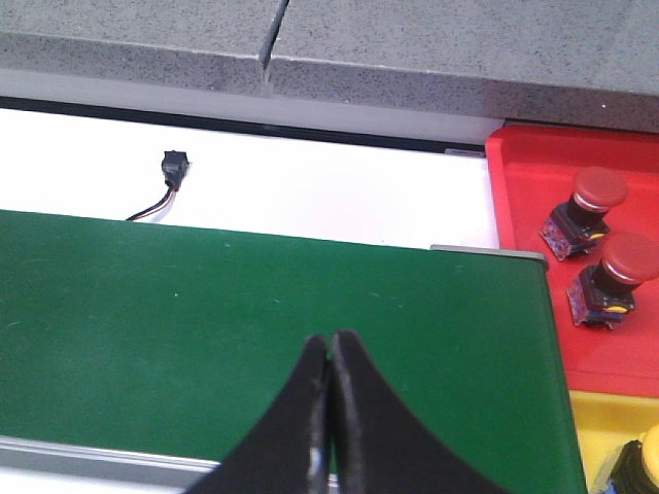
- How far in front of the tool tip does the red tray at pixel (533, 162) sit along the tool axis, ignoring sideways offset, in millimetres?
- Roughly 387 millimetres.
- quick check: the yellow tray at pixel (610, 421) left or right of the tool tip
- It's right for the yellow tray at pixel (610, 421).
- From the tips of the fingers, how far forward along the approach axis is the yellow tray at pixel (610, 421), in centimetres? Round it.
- Close to 18 centimetres.
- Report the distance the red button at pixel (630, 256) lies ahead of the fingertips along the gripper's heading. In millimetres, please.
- About 218 millimetres along the axis.
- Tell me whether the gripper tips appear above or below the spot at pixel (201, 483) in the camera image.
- The gripper tips appear above the spot at pixel (201, 483) in the camera image.
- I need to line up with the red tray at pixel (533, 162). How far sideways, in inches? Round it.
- Probably 8 inches right.
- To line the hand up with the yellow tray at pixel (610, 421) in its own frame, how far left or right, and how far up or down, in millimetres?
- Go 183 millimetres right and 162 millimetres down.
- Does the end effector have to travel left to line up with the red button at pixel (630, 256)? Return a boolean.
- false
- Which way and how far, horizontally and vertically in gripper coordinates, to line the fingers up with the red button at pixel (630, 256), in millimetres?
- You'd move 198 millimetres right and 62 millimetres down.
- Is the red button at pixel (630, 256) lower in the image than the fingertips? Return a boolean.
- False.
